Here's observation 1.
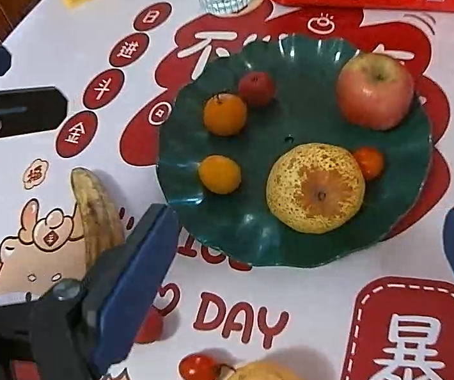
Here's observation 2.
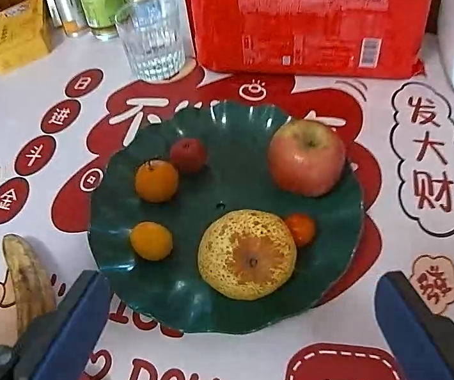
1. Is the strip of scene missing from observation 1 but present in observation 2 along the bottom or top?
Top
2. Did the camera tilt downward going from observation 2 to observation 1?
Yes
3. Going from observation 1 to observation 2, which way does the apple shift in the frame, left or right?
Left
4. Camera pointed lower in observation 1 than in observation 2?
Yes
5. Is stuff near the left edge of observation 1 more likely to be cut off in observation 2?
Yes
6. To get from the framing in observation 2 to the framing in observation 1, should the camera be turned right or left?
Left
